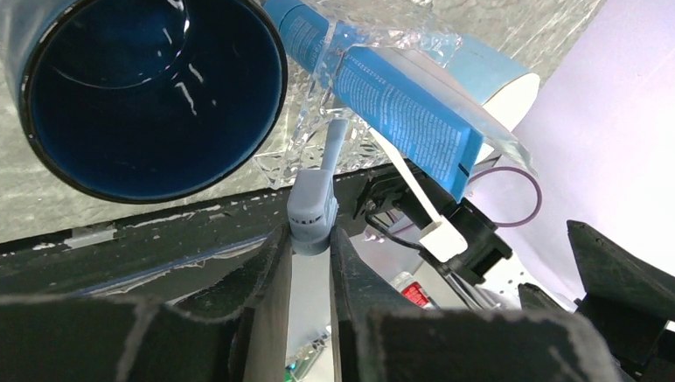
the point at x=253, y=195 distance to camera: 342 millimetres
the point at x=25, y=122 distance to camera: 101 millimetres
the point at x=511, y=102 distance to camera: 244 millimetres
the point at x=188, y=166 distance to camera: 165 millimetres
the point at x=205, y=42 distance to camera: 180 millimetres
